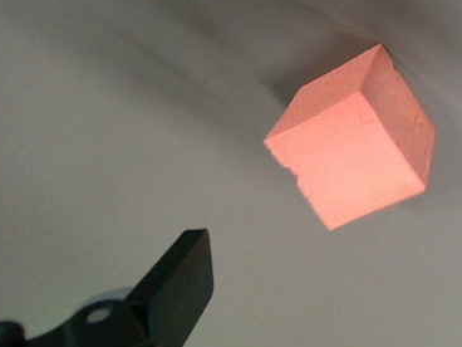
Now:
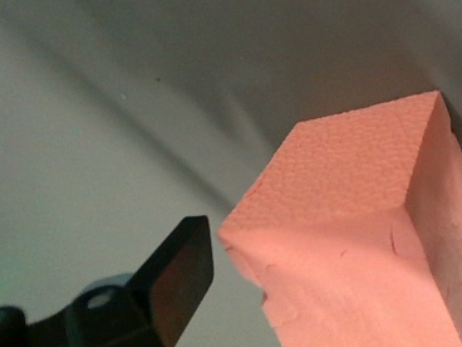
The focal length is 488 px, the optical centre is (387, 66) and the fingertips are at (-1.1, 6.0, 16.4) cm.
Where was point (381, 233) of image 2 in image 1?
[352, 111]
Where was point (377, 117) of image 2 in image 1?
[346, 67]
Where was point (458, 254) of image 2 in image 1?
[407, 131]
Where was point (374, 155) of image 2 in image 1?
[345, 81]
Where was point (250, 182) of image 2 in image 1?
[278, 119]
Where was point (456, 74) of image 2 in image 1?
[391, 33]
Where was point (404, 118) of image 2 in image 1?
[361, 61]
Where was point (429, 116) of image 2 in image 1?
[375, 55]
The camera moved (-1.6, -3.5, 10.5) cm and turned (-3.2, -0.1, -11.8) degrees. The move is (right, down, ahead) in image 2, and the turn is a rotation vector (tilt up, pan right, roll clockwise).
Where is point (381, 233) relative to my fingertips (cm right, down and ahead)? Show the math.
In image 1: (352, 111)
Lens distortion: small
Corrected for the turn = (352, 111) rotated by (3.2, 0.1, 11.8) degrees = (347, 76)
Shift in y = 76 − 233 = -157 px
Pixels from centre = 76 − 66 = 10 px
Depth = (focal length × move down − pixels from centre × move ahead) / shift = (488 × (-3.5) − 10 × 10.5) / (-157) = (-1708 − 105) / (-157) = -1813 / (-157) = 11.5 cm
Right of the camera = (x − centre x) × depth / focal length = (381 − 387) × 11.5 / 488 = -0.1 cm
Down from the camera = (y − centre y) × depth / focal length = (233 − 66) × 11.5 / 488 = 3.9 cm
From the fingertips = (right, down, depth) − fingertips = (-0.1, 3.9, 11.5) − (-1.1, 6.0, 16.4) = (1.0, -2.1, -4.9) cm
Between the fingers? no
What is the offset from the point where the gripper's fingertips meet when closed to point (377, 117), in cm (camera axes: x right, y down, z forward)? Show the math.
In image 1: (346, 67)
Lens distortion: small
Corrected for the turn = (346, 67) rotated by (3.2, 0.1, 11.8) degrees = (350, 32)
Shift in y = 32 − 117 = -85 px
Pixels from centre = 32 − 66 = -34 px
Depth = (focal length × move down − pixels from centre × move ahead) / shift = (488 × (-3.5) − (-34) × 10.5) / (-85) = (-1708 − (-357)) / (-85) = -1351 / (-85) = 15.9 cm
Right of the camera = (x − centre x) × depth / focal length = (377 − 387) × 15.9 / 488 = -0.3 cm
Down from the camera = (y − centre y) × depth / focal length = (117 − 66) × 15.9 / 488 = 1.7 cm
From the fingertips = (right, down, depth) − fingertips = (-0.3, 1.7, 15.9) − (-1.1, 6.0, 16.4) = (0.8, -4.3, -0.5) cm
Between the fingers? no
